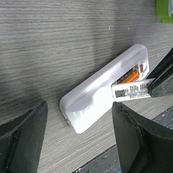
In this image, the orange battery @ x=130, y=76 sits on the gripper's right.
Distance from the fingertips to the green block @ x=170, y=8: 18.1 cm.
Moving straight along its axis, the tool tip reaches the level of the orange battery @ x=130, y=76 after 4.9 cm.
